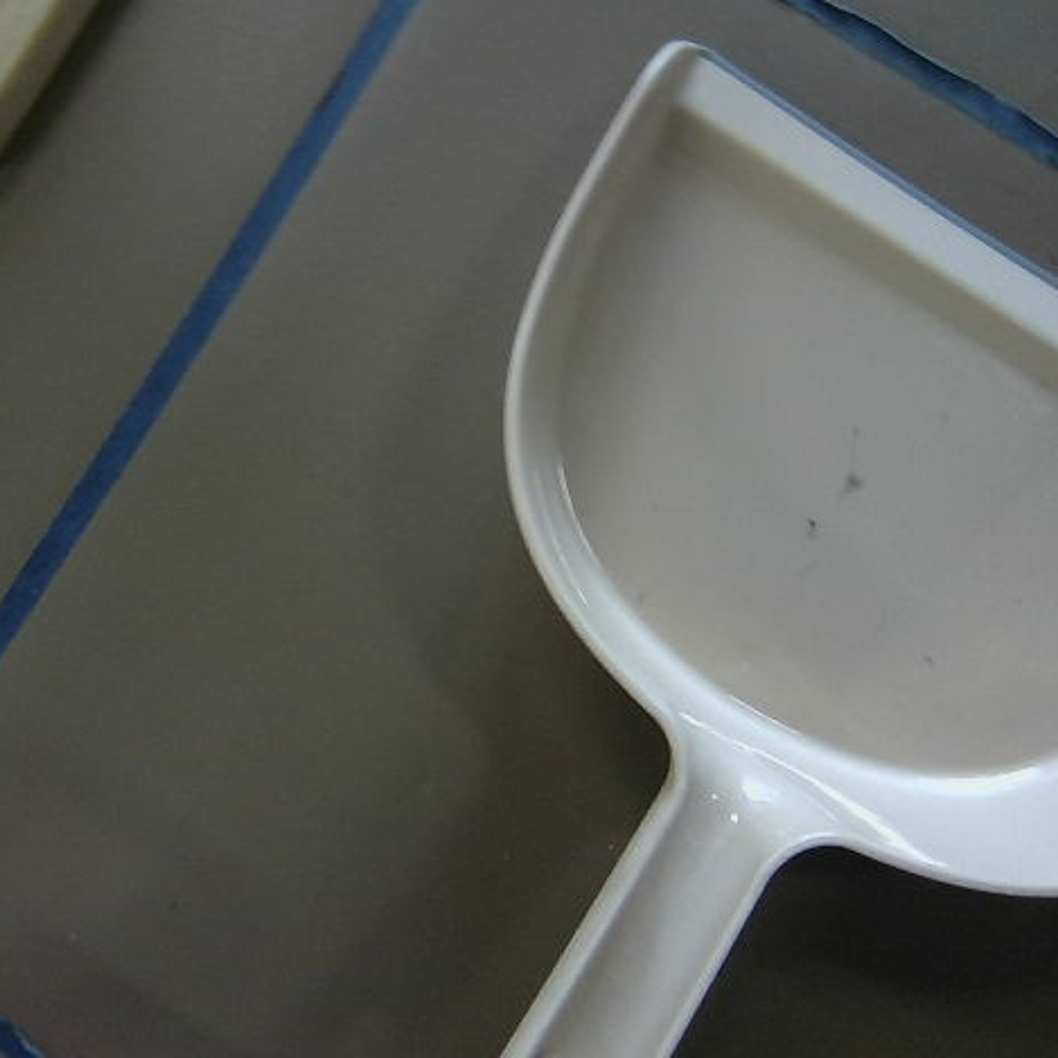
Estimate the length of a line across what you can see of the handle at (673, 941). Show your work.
Actual span: about 3.1 cm
Opposite edges: (601, 896), (715, 968)
Span in pixels = sqrt((715 - 601)^2 + (968 - 896)^2) = 135 px
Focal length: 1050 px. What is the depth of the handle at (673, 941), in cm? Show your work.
Depth = focal length * actual span / span in pixels = 1050 * 3.1 / 135 = 24.1 cm
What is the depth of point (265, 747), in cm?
31.8
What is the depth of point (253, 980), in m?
0.316
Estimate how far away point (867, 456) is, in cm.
30.4
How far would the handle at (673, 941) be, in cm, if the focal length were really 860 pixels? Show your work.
Depth = focal length * actual span / span in pixels = 860 * 3.1 / 135 = 19.7 cm
